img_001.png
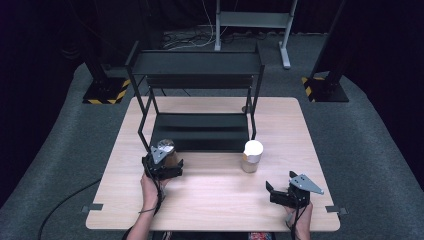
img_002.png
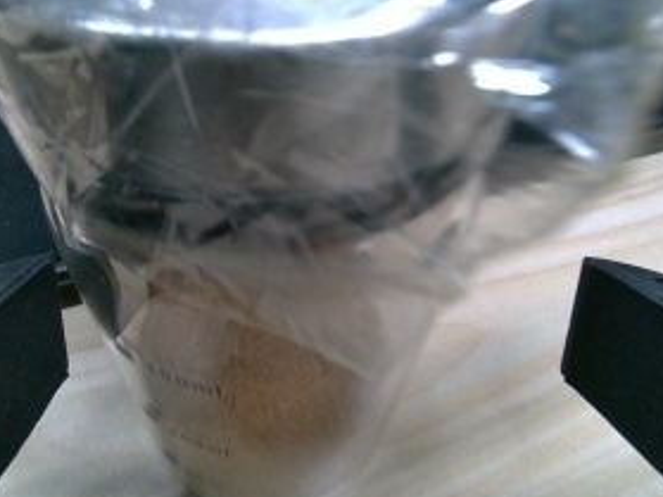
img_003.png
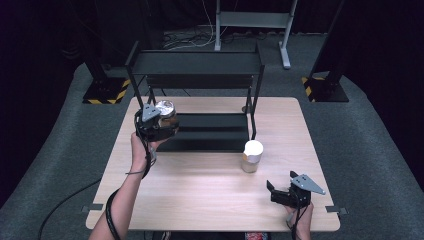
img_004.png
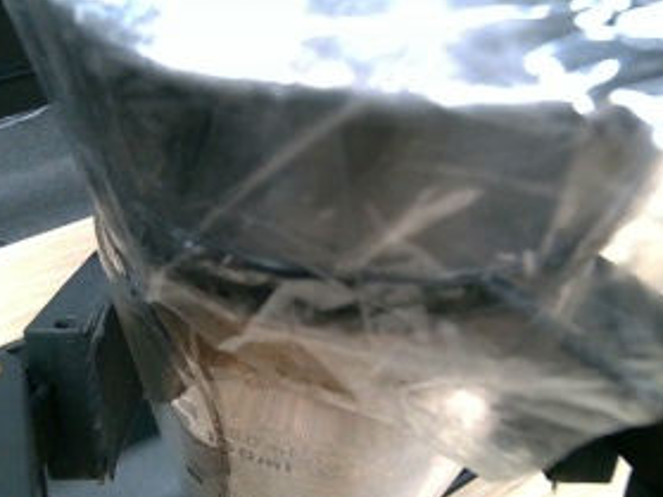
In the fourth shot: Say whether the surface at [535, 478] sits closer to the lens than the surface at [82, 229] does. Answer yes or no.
Yes
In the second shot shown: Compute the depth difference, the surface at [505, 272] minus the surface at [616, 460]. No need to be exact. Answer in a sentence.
Depth difference is 0.05m.
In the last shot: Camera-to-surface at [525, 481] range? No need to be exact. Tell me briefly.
About 0.29m.
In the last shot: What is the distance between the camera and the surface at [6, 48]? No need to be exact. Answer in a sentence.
It's about 0.19m away.
